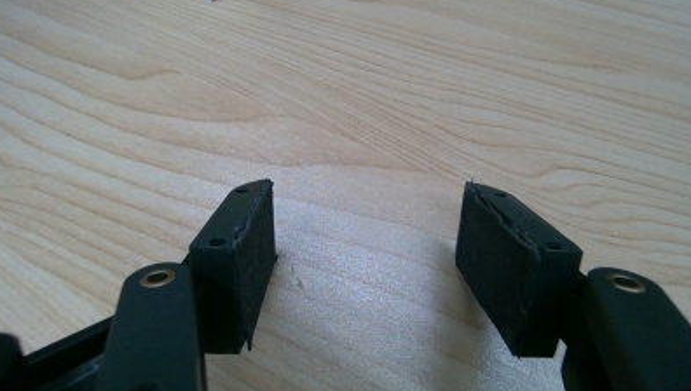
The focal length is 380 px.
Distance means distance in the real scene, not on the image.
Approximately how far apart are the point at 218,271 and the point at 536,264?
0.055 m

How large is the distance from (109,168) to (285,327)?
8.1 cm

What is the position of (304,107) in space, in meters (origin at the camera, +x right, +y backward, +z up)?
(-0.016, -0.144, 0.033)

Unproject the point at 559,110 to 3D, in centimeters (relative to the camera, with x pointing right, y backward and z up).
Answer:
(8.2, -14.7, 3.2)

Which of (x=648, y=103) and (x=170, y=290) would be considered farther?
(x=648, y=103)

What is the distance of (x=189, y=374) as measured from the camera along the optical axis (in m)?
0.044

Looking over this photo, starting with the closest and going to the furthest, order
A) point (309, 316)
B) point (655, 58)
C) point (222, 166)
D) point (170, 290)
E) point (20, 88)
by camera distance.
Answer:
1. point (170, 290)
2. point (309, 316)
3. point (222, 166)
4. point (20, 88)
5. point (655, 58)

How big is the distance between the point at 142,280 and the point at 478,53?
0.160 m

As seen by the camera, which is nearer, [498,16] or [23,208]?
[23,208]

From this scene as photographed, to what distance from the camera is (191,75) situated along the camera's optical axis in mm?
153

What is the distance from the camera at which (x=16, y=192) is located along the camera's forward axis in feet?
0.384

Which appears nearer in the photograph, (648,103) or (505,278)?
(505,278)

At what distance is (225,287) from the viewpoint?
0.065 metres

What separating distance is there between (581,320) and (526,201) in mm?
63

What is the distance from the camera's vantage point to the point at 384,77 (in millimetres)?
156

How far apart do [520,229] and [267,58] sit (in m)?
0.129

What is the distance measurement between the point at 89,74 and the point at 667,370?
0.633ft

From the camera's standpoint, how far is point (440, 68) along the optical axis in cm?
16.0

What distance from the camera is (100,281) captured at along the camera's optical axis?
0.101 metres

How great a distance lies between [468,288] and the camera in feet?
0.340

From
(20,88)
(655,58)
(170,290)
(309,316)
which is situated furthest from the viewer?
(655,58)

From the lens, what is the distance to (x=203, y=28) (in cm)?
17.4

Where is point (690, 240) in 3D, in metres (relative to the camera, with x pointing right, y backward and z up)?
(0.103, -0.115, -0.013)
